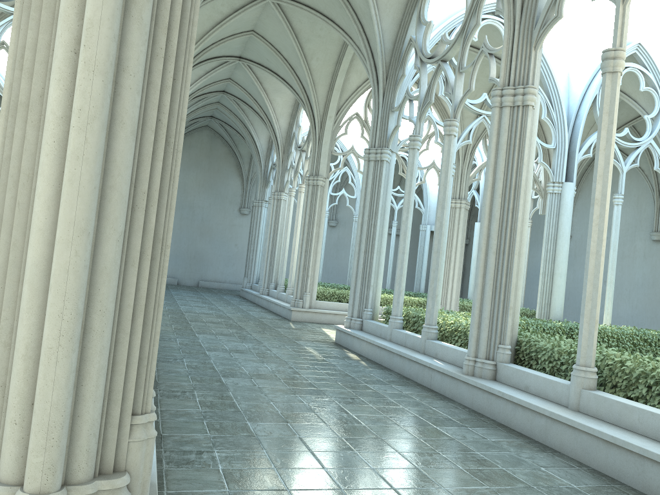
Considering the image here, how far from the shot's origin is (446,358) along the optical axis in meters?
8.21

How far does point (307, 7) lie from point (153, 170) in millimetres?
11780

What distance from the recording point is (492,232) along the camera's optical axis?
7.27 metres

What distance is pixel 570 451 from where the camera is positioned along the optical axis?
534cm

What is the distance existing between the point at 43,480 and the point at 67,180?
107 centimetres

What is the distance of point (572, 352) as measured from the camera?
6.53m

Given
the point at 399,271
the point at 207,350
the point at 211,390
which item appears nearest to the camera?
the point at 211,390

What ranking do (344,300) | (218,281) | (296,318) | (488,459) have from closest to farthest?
(488,459) → (296,318) → (344,300) → (218,281)

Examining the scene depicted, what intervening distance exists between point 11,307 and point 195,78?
17635mm

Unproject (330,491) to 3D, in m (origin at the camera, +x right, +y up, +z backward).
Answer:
(0.00, -1.65, -3.86)

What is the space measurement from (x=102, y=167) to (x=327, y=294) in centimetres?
1469

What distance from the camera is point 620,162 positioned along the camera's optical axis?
13700 millimetres

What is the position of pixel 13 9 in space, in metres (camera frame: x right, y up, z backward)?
(-5.38, 4.04, -9.71)

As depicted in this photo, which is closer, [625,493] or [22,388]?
[22,388]

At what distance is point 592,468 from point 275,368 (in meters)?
4.40

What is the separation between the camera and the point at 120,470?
231cm

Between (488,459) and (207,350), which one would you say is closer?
(488,459)

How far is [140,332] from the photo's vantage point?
2.33 metres

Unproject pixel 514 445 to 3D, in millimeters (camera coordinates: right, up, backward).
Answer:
(1781, -1912, -5531)

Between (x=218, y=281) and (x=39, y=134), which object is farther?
(x=218, y=281)

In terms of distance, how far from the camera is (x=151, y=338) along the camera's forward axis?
240 centimetres

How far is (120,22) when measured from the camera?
2169 millimetres

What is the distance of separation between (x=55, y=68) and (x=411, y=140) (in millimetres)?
8588
